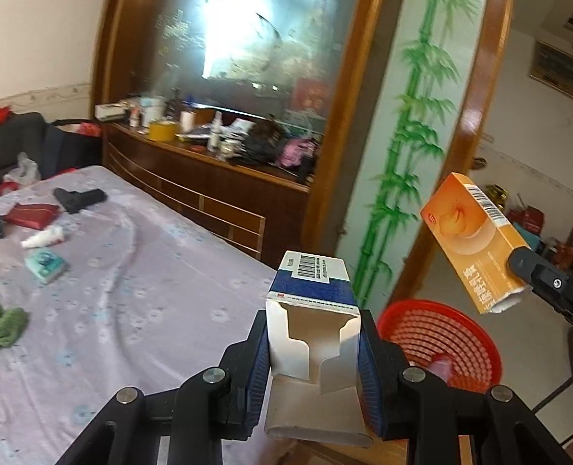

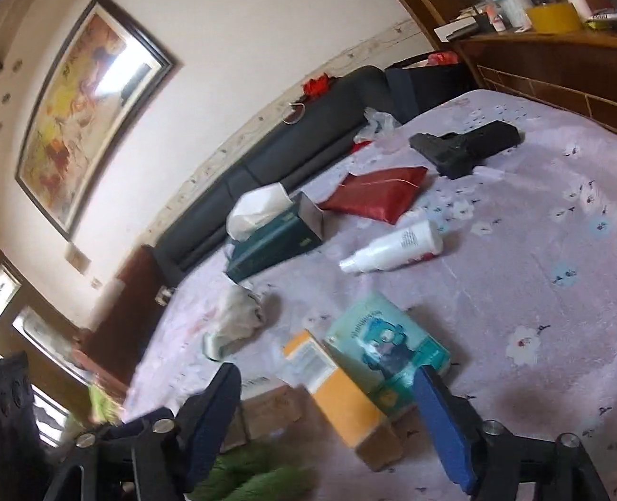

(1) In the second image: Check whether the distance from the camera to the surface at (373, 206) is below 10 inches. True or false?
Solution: False
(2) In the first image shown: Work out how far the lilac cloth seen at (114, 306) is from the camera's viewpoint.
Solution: 14.4 inches
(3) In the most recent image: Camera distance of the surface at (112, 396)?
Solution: 56.1 inches
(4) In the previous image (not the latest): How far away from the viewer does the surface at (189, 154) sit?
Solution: 30.7 inches
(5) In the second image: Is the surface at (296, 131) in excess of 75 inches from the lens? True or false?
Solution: False
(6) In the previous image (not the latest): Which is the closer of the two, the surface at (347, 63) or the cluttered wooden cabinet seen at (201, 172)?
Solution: The surface at (347, 63)
